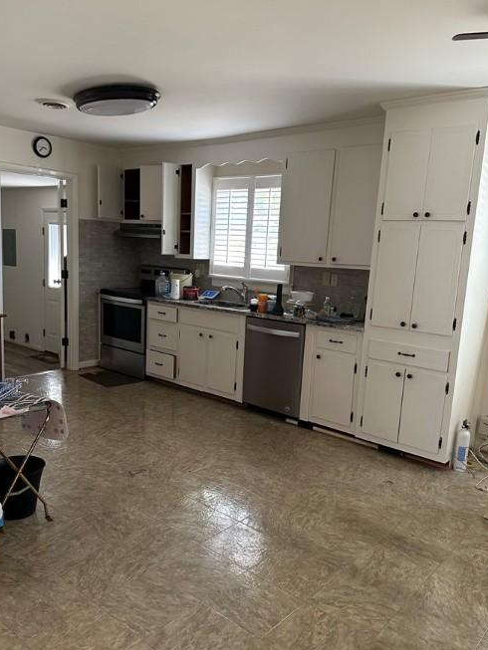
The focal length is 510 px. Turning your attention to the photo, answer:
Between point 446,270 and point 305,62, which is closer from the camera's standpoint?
point 305,62

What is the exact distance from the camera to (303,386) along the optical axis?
4.38 metres

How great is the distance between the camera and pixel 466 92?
336 centimetres

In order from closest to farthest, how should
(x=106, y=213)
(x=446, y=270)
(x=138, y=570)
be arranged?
(x=138, y=570)
(x=446, y=270)
(x=106, y=213)

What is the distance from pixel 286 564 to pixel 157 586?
0.64 m

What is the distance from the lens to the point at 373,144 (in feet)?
13.4

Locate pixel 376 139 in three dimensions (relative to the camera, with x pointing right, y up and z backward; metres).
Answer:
(1.05, 1.47, -4.09)

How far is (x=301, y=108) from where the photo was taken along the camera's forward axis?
388 cm

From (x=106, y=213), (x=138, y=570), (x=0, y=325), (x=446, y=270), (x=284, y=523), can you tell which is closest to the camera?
(x=138, y=570)

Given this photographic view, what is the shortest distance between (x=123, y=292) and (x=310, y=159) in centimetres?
259

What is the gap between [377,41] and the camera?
2587 millimetres

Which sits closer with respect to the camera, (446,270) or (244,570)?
(244,570)

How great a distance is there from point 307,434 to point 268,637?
2351 millimetres

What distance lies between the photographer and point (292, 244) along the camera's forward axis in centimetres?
461

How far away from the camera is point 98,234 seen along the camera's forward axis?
5949mm

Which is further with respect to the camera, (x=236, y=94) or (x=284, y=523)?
(x=236, y=94)

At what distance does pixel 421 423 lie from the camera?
374cm

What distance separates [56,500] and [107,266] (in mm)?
3608

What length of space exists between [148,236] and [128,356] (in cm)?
140

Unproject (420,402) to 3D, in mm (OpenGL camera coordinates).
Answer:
(1285, -567, -3735)

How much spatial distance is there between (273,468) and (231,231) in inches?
109

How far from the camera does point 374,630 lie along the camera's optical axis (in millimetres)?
2091

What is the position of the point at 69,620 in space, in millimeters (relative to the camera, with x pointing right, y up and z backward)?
(-711, -1204, -2028)
